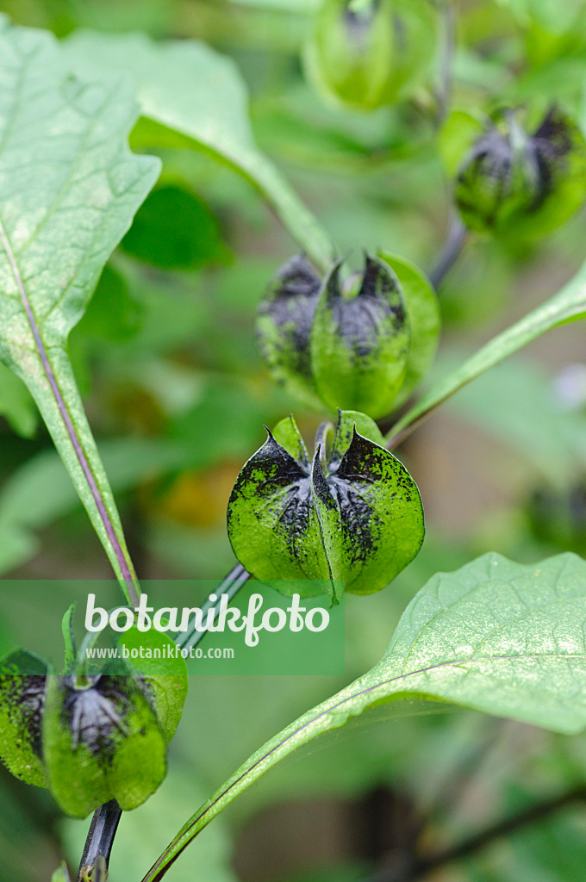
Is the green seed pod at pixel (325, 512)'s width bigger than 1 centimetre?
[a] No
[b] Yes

[b] Yes

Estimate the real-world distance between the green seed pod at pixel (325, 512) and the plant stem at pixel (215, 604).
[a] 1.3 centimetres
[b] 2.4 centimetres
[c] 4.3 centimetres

[b] 2.4 centimetres

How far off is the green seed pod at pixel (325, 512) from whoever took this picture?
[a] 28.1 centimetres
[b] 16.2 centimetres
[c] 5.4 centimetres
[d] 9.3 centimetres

[b] 16.2 centimetres

